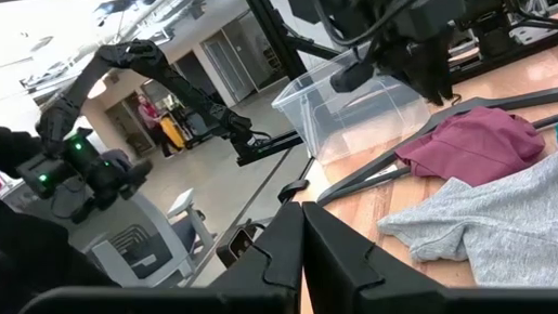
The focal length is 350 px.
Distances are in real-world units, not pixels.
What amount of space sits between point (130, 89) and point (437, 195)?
523.8cm

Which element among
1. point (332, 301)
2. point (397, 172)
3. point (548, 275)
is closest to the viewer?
point (332, 301)

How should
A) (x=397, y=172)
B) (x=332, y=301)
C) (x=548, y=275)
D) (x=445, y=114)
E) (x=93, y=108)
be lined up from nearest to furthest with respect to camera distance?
(x=332, y=301) → (x=548, y=275) → (x=397, y=172) → (x=445, y=114) → (x=93, y=108)

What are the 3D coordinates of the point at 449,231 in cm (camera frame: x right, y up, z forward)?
(15.2, -6.6, 31.7)

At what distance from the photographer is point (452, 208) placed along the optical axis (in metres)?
0.340

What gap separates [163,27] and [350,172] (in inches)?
217.15

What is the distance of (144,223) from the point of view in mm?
1560

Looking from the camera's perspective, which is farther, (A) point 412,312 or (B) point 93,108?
(B) point 93,108

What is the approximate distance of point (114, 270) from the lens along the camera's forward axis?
1.523m

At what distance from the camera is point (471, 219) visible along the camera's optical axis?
0.312 meters

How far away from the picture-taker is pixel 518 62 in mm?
635

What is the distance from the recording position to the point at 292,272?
0.063 m

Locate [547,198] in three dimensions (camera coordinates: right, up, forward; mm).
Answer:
(226, -35, 301)

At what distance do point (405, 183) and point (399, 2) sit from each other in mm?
241

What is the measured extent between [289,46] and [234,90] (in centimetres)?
478.0

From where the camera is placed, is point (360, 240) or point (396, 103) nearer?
point (360, 240)

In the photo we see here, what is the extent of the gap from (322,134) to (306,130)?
0.031m

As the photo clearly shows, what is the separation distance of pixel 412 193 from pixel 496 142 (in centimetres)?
11.0

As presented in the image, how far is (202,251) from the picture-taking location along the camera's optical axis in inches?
70.34

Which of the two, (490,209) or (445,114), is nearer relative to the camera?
(490,209)

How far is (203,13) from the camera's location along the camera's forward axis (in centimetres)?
531.4

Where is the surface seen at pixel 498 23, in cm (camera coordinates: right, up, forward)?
(39.0, 23.8, 62.9)

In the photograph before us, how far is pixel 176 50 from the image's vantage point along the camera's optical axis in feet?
17.685
